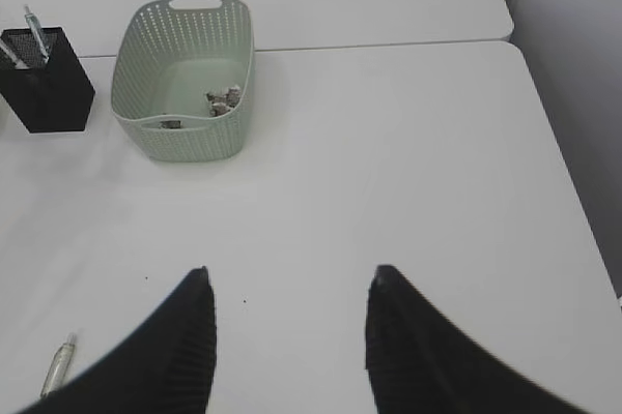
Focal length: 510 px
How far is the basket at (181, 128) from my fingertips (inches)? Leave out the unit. 17.7
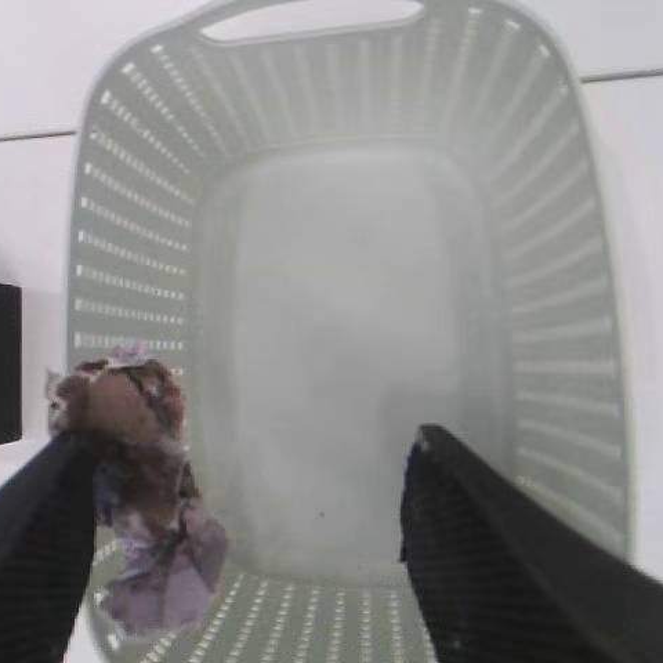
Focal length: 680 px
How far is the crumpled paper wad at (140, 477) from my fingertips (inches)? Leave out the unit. 0.7
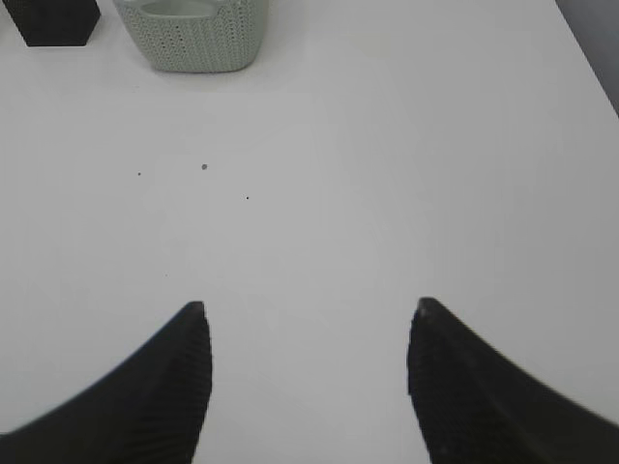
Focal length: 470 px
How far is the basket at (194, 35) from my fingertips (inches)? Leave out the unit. 17.1
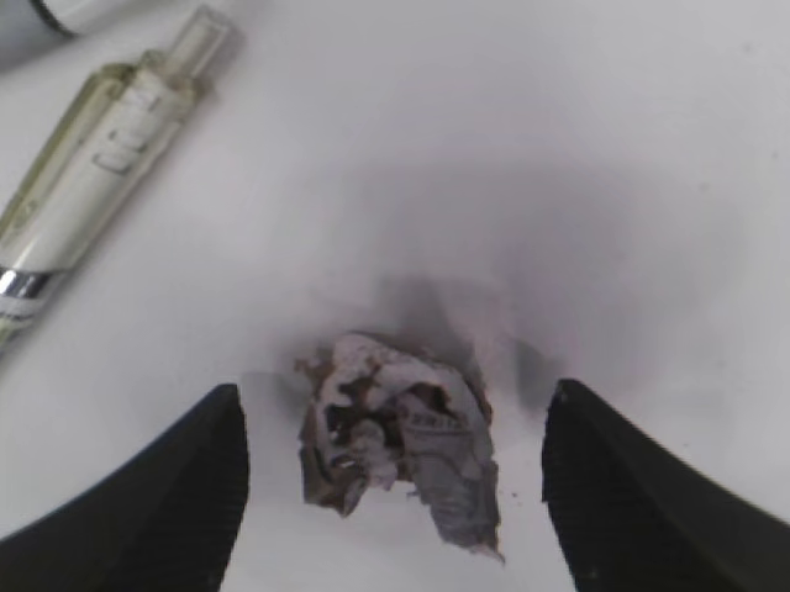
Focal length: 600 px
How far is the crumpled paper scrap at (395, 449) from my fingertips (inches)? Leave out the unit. 0.5
